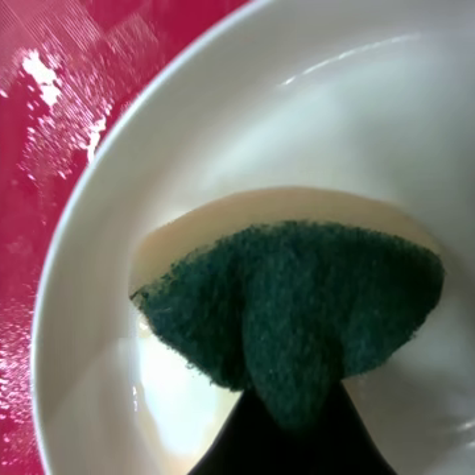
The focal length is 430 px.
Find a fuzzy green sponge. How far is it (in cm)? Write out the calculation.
Location: (289, 305)
Opposite edges: (205, 374), (367, 231)
Size in the image = √((367 − 205)² + (374 − 231)²) = 216 px
Physical size ≈ 4.2 cm
Depth = focal length × physical size / size in the image = 430 × 4.2 / 216 = 8.4 cm
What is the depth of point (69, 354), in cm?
9.9
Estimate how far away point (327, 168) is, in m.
0.095
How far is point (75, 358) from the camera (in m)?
0.100
